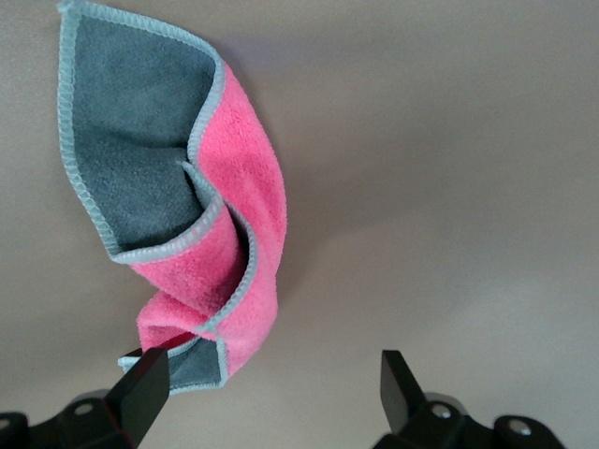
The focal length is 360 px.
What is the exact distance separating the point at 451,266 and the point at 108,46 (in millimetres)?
261

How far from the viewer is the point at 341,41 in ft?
0.632

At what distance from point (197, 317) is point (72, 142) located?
0.108m

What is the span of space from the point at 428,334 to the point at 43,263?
0.284m

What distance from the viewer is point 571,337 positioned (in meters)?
0.357

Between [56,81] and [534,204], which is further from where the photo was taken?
[534,204]

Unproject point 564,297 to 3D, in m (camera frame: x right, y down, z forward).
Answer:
(0.241, 0.066, 0.328)

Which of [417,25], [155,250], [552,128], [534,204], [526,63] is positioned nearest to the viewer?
[155,250]

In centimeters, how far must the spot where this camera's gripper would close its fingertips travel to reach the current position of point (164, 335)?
10.0

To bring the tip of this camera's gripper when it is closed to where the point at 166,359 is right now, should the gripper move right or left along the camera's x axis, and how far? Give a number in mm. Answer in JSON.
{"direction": "left", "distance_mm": 45}

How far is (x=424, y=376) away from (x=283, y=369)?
13.7cm

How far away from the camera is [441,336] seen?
312mm

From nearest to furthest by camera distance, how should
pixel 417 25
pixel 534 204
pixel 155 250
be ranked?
1. pixel 155 250
2. pixel 417 25
3. pixel 534 204

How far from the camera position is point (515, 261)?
0.962 feet

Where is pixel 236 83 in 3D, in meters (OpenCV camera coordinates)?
(-0.033, -0.072, 0.182)

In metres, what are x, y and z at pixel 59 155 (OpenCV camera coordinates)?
(-0.126, -0.036, 0.186)

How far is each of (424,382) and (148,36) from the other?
1.119ft

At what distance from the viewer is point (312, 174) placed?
0.726 feet

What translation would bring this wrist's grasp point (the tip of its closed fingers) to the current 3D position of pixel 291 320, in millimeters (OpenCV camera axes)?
(3, 10, 102)

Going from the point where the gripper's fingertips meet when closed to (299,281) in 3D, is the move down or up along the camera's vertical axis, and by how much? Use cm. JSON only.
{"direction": "up", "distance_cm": 2.1}

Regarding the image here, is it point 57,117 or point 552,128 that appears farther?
point 552,128

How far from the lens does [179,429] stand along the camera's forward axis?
11.34 inches

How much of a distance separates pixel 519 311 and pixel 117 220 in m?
0.330

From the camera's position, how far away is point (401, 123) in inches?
8.68

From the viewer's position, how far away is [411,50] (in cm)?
20.3

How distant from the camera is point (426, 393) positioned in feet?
1.083

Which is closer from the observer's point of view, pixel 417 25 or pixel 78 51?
pixel 78 51
